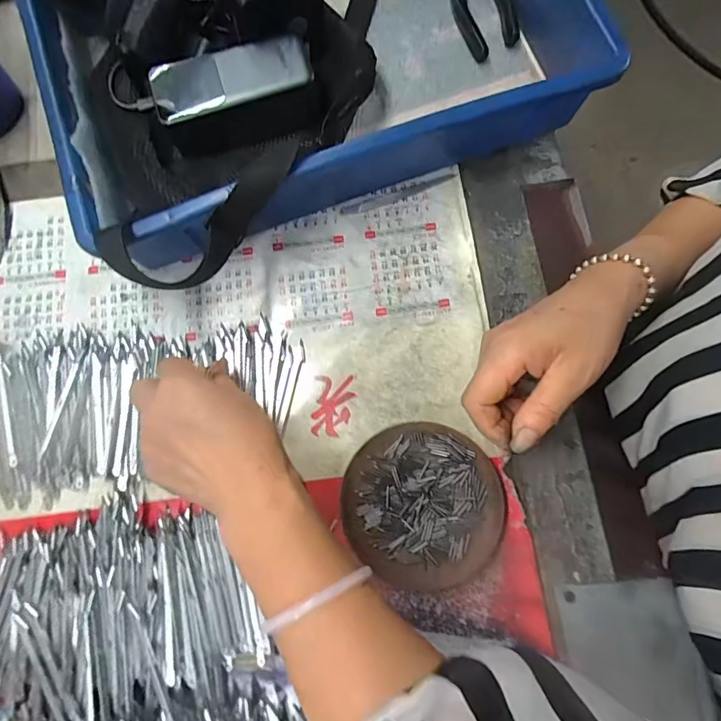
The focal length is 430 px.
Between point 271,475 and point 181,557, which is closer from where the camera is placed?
point 271,475

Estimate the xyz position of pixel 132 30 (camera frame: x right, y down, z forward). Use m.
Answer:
(-0.180, -0.260, 0.341)

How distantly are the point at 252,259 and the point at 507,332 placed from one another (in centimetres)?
22.9

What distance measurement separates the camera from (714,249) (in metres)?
0.271

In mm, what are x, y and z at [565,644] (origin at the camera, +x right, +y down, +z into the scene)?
(147, 205, 312)

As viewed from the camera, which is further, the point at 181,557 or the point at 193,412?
the point at 181,557

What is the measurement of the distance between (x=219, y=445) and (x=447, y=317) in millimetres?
211

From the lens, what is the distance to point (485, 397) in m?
0.266

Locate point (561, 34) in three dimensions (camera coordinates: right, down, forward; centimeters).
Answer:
(17.1, -27.7, 36.9)

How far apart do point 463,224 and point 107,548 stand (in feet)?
1.237

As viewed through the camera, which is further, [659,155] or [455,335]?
[659,155]

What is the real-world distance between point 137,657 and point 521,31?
0.599 metres

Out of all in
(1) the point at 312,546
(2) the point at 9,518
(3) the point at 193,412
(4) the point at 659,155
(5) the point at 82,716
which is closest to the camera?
(1) the point at 312,546

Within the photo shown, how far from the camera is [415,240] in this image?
0.380 m

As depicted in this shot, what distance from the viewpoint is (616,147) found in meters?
1.063

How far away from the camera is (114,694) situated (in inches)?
11.62

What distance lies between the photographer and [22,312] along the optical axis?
37.2 cm

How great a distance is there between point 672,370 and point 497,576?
0.189 m

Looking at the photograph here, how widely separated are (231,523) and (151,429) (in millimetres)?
75

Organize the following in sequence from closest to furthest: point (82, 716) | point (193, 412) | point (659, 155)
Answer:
point (193, 412) < point (82, 716) < point (659, 155)

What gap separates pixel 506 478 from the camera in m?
0.334

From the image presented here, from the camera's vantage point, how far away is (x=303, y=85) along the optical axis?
1.150ft

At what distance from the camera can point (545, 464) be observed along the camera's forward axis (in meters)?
0.342
